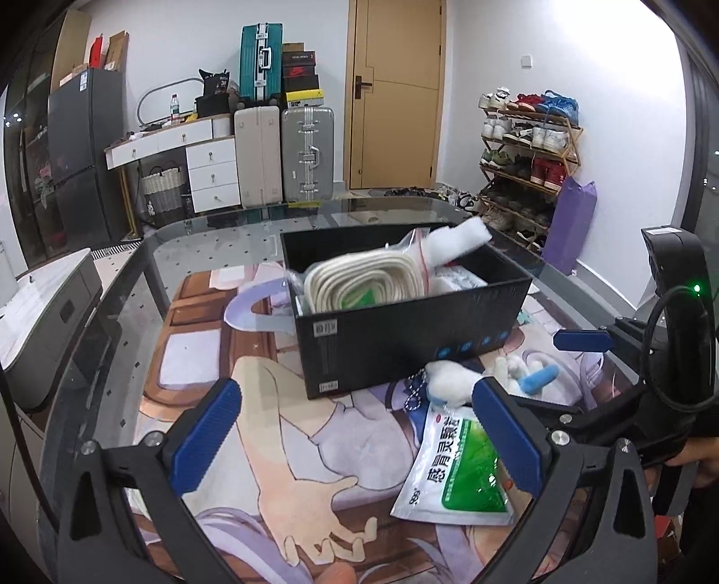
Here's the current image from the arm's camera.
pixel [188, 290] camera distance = 27 centimeters
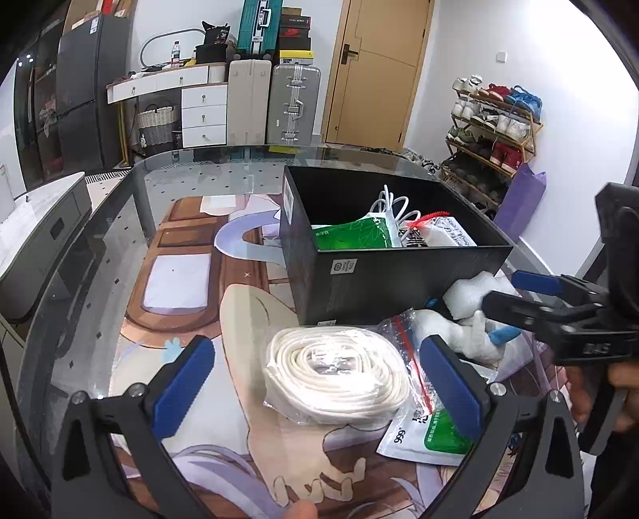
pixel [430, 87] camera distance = 176 centimeters
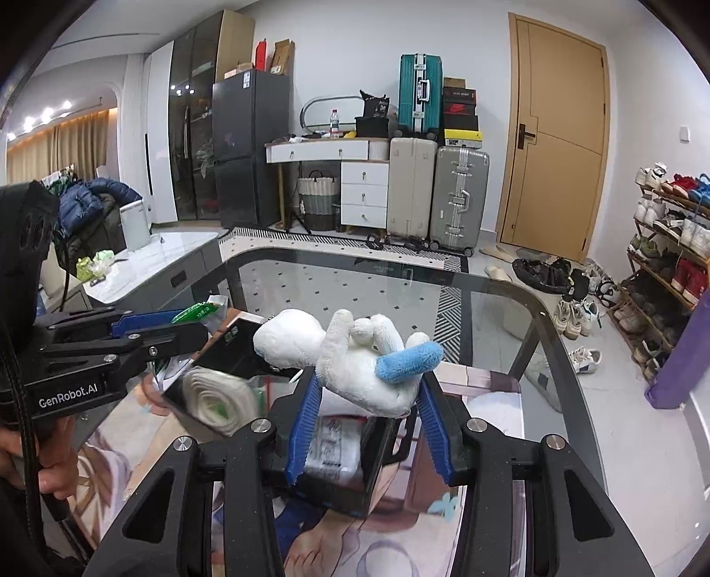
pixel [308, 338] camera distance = 13 centimeters
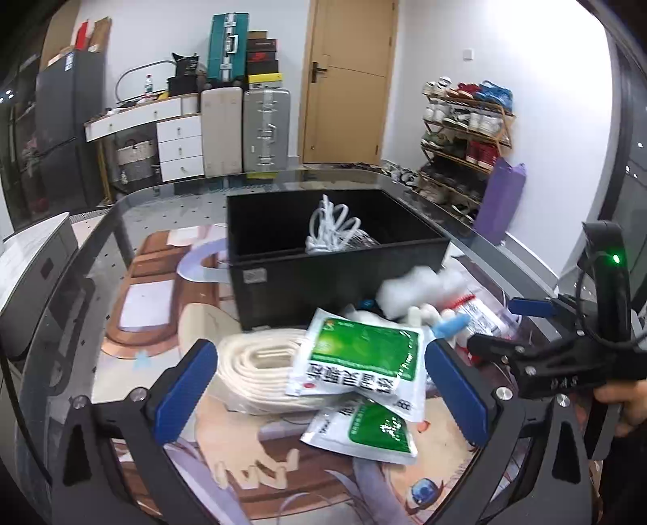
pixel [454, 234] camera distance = 44 centimeters
